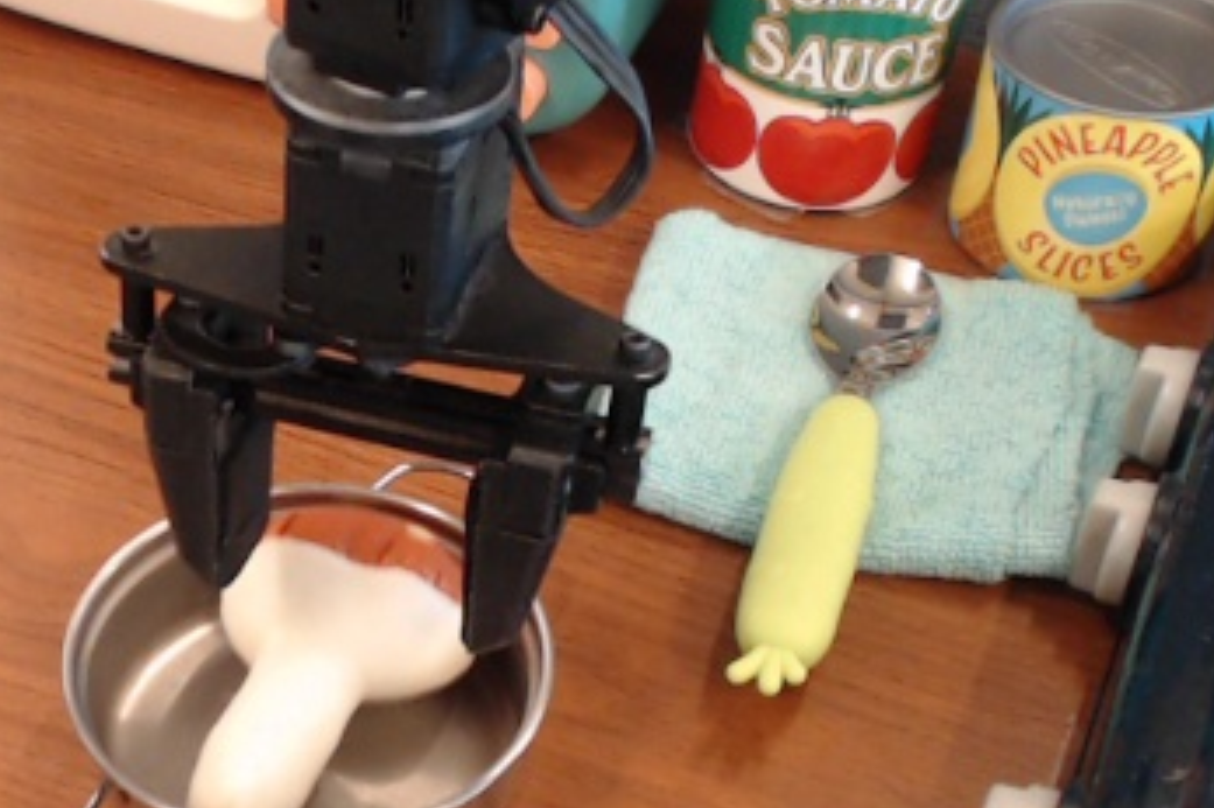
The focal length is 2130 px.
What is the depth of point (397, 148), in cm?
32.6
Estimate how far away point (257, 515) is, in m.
0.420
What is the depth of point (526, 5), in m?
0.321
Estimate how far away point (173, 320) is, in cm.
38.0
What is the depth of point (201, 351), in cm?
37.8
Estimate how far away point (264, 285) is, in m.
0.370
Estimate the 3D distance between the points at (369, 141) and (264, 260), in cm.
5.4
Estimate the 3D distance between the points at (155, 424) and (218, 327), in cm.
2.1
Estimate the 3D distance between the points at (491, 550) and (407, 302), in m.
0.050
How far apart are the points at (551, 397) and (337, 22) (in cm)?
7.7
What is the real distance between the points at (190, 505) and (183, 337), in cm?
3.3
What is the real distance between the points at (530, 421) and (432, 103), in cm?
6.4
